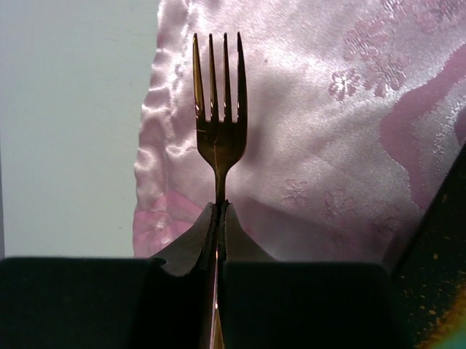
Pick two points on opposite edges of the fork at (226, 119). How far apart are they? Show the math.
Actual size ≈ 2.3 cm
Edges: (195, 121), (246, 118)
Size in pixels = √((246 − 195)² + (121 − 118)²) = 51 px
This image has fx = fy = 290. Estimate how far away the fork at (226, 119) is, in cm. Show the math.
Distance from the camera = focal length × actual size ÷ size in pixels = 290 × 2.3 ÷ 51 = 13.1 cm
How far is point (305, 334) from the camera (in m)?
0.029
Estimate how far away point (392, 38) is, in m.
0.115
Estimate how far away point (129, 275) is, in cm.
3.3
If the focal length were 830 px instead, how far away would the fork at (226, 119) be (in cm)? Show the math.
Distance from the camera = focal length × actual size ÷ size in pixels = 830 × 2.3 ÷ 51 = 37.4 cm
